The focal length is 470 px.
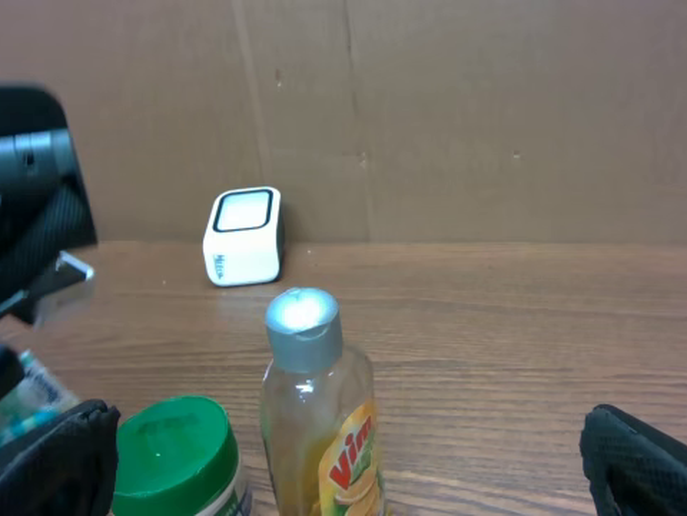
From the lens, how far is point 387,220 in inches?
25.17

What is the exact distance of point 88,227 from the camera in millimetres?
195

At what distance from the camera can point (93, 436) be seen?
0.09 meters

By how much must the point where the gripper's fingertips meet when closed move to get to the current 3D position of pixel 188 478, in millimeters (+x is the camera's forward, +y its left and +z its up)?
(127, 77, -69)

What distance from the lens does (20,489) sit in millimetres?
70

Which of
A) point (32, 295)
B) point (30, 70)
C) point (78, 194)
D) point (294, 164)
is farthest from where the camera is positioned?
point (30, 70)

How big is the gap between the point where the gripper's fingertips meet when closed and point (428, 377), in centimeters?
30.4

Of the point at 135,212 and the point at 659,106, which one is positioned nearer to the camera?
the point at 659,106

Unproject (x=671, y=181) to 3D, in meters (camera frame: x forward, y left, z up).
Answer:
(0.517, -0.379, 0.089)

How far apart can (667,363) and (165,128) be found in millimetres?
666

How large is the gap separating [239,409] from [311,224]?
34.6 cm

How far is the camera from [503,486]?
284mm

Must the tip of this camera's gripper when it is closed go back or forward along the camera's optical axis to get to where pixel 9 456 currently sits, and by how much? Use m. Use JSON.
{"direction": "back", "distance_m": 0.024}

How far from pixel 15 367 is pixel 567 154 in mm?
553

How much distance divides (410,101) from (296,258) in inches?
9.87

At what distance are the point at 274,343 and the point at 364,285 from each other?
0.35m

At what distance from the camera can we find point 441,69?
538 mm

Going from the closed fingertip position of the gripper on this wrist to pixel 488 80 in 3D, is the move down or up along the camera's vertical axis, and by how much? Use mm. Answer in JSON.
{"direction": "up", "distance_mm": 239}

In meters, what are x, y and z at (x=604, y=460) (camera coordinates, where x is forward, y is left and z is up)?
(0.085, -0.049, -0.038)

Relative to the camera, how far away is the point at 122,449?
241 millimetres

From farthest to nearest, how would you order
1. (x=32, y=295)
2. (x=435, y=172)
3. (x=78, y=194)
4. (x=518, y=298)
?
(x=435, y=172) > (x=518, y=298) > (x=32, y=295) > (x=78, y=194)

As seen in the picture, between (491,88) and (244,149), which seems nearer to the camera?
(491,88)

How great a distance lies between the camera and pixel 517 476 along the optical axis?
0.29 meters

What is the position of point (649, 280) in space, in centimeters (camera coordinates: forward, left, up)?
(47.7, -32.4, -2.3)

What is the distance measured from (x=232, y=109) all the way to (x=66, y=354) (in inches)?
14.24

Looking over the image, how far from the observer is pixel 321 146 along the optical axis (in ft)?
2.04
